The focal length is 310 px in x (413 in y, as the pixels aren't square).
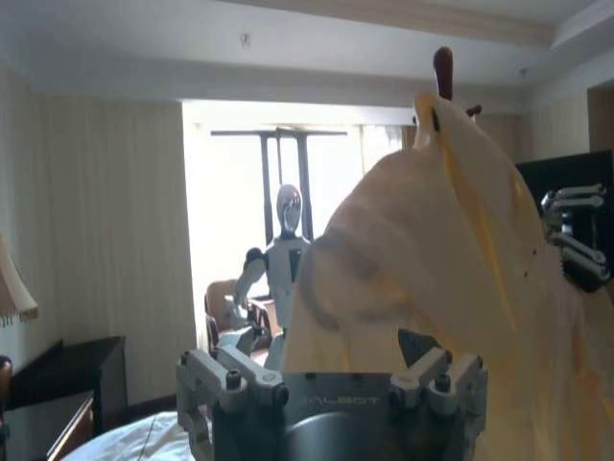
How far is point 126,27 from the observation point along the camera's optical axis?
7.877 ft

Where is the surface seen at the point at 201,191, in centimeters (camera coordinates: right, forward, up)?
(-147.4, 419.2, 43.0)

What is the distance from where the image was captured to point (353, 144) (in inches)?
196.11

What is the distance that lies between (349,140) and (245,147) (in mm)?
1662

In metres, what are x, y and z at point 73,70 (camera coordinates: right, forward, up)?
(-2.094, 2.720, 1.077)

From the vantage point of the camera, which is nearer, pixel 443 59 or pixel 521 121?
pixel 443 59

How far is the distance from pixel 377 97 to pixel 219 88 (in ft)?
6.091

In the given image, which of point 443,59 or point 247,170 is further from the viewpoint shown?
point 247,170

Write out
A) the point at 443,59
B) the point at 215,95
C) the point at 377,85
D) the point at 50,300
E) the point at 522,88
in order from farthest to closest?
the point at 522,88 → the point at 377,85 → the point at 215,95 → the point at 50,300 → the point at 443,59

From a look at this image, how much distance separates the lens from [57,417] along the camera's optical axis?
1.642 m

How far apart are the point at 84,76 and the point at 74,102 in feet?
0.681

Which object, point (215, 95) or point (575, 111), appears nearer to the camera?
point (215, 95)

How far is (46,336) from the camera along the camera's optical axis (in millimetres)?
2519

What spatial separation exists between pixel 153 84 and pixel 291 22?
1.408 m

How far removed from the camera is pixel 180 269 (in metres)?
3.113

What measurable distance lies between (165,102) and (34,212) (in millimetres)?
1315

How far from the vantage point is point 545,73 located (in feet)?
13.124

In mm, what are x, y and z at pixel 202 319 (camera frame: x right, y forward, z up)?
(-1168, 3348, -686)

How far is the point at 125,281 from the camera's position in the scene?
2932 millimetres

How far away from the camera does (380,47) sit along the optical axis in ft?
10.197

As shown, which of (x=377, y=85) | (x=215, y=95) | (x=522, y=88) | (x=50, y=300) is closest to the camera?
(x=50, y=300)

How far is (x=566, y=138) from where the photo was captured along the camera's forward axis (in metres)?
4.174

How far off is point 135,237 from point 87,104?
100.2 centimetres
